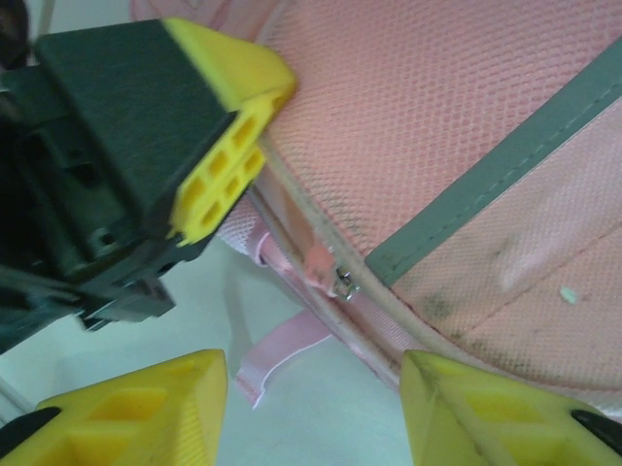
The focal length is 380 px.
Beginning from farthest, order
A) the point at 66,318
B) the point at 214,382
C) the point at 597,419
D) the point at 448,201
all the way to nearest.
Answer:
the point at 66,318
the point at 448,201
the point at 214,382
the point at 597,419

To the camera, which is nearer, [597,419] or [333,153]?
[597,419]

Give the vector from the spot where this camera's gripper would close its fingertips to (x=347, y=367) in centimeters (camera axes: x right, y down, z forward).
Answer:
(2.3, 5.3, 15.2)

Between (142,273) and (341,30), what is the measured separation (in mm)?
97

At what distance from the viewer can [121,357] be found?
352 millimetres

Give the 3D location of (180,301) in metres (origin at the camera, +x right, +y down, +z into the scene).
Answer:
(-0.108, 0.058, 0.321)

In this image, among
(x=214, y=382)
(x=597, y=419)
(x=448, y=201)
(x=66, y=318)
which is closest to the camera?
(x=597, y=419)

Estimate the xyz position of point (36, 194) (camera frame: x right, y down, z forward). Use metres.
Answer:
(-0.068, -0.010, 0.094)

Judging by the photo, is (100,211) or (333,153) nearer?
(100,211)

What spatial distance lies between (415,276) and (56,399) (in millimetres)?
96

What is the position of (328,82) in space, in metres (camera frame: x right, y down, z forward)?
(0.006, -0.050, 0.125)

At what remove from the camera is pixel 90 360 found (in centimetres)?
37.4

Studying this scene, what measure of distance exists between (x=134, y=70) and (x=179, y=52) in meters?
0.01

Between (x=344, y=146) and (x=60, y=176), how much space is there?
0.08m

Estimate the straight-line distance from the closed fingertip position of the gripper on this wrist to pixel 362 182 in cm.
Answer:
5.9

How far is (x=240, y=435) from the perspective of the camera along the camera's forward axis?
28.3 cm

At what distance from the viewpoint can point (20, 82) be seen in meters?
0.10

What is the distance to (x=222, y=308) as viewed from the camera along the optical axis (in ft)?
0.98

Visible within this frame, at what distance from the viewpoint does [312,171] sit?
127 mm

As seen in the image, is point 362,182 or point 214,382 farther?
point 362,182

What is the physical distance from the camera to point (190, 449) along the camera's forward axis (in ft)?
0.23

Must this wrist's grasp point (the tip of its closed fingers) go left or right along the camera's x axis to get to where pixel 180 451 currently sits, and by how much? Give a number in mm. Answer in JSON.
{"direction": "left", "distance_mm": 24}

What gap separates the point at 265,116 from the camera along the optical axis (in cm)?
11.8

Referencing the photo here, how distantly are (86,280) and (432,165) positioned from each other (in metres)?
0.10

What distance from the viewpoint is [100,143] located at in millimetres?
94

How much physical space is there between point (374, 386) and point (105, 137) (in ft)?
0.68

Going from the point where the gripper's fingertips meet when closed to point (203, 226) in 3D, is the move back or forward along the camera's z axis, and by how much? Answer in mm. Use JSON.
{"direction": "forward", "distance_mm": 29}
